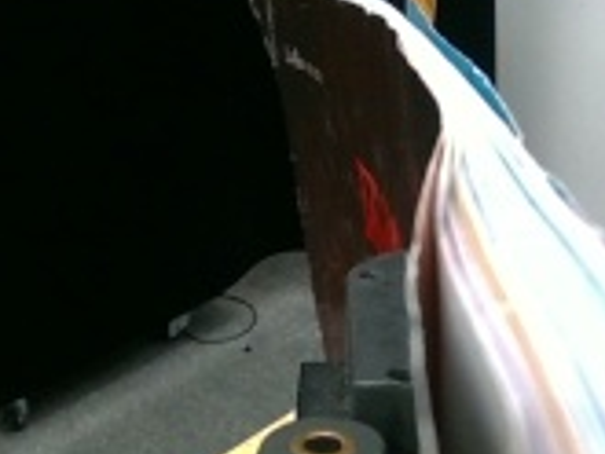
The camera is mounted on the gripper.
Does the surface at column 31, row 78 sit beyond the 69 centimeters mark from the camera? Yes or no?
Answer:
Yes.
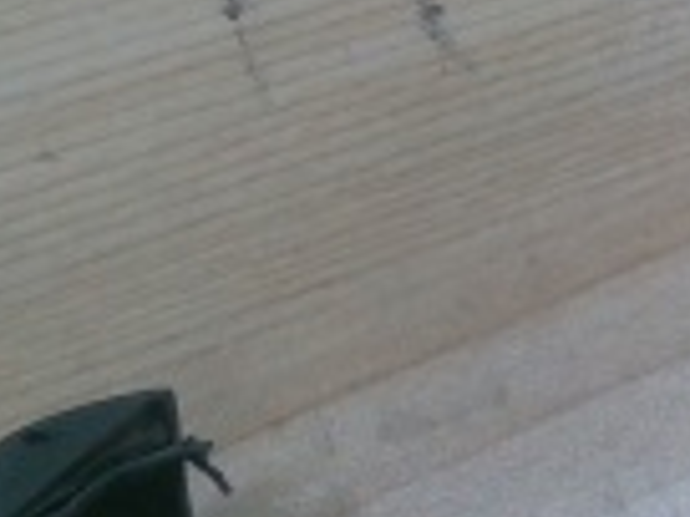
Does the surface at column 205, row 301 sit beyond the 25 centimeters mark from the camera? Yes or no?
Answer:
No.
